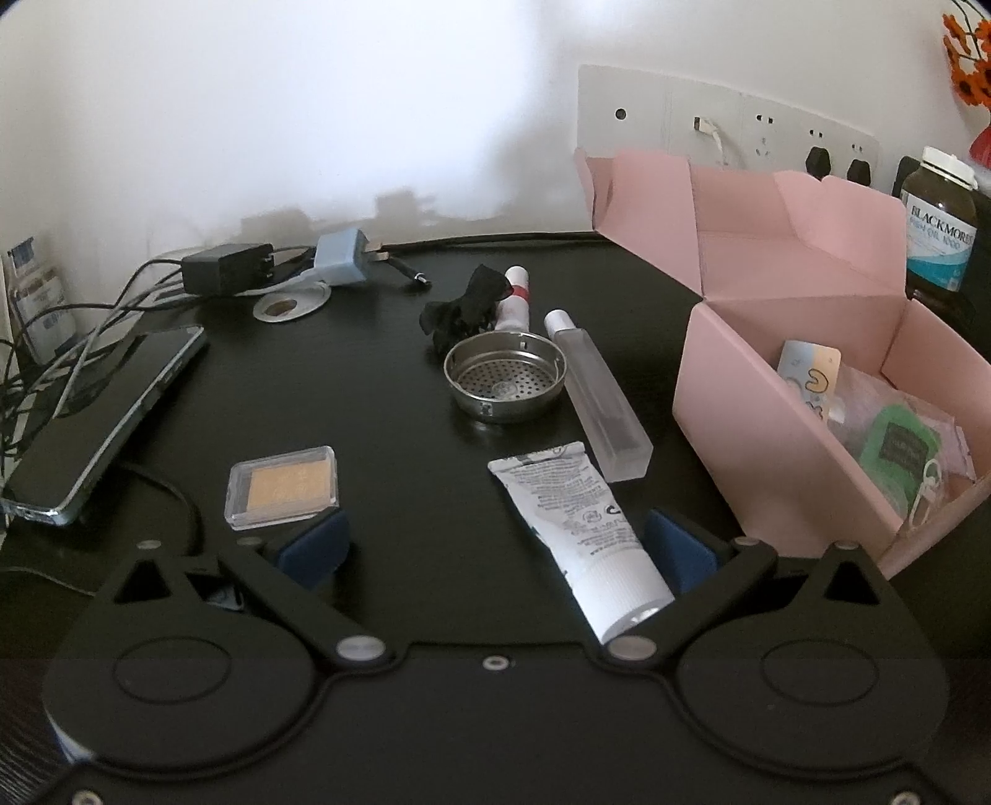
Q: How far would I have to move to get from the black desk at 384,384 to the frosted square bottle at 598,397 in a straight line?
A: Approx. 10.2 cm.
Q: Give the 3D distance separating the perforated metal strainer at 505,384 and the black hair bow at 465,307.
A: Approx. 4.3 cm.
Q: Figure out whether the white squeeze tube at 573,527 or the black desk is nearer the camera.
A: The white squeeze tube.
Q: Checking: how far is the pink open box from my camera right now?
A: Approx. 14.1 cm.
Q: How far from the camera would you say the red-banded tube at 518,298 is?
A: Approx. 25.3 cm.
